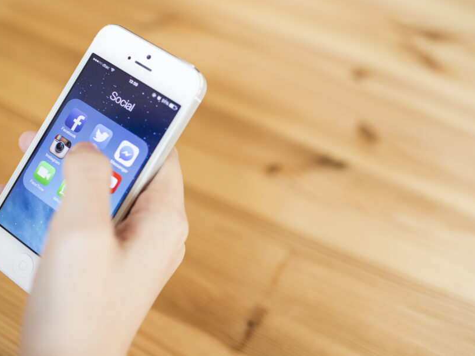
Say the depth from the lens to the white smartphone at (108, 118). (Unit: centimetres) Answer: Approximately 21.0 cm.
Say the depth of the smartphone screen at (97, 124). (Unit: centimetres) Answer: Approximately 21.2 cm.
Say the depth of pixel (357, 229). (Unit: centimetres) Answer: Approximately 24.2 cm.
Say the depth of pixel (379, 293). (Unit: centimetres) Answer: Approximately 23.4 cm.
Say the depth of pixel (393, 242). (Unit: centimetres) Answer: Approximately 24.0 cm.
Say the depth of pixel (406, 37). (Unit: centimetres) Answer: Approximately 26.6 cm.
